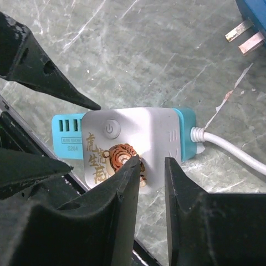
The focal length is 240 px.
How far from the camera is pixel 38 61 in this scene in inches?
5.06

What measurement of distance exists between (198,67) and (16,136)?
10.87 inches

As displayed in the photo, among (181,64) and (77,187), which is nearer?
(181,64)

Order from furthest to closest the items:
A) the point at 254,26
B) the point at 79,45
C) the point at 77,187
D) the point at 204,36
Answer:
the point at 77,187 → the point at 79,45 → the point at 204,36 → the point at 254,26

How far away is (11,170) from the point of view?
16.4 centimetres

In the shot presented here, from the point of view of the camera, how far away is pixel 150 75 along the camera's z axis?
0.245m

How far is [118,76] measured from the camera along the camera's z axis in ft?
0.871

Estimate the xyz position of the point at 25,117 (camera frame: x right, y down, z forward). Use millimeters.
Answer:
(-148, -21, 357)

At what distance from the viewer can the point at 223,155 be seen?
212mm

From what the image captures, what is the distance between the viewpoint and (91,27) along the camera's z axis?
280mm

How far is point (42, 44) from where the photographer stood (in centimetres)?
32.5

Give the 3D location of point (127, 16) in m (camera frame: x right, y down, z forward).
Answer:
(-0.005, -0.122, 0.253)

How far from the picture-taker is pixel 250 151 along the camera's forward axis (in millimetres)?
199

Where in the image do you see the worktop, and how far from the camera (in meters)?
(156, 55), 0.239 meters

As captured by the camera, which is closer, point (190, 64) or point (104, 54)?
point (190, 64)

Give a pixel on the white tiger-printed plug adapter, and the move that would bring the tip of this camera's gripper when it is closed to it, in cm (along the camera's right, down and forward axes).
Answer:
(134, 127), offset (-1.2, -2.1, 0.5)

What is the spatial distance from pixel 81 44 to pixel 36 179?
17.9cm

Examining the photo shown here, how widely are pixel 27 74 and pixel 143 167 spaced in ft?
0.269

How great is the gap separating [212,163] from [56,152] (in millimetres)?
170
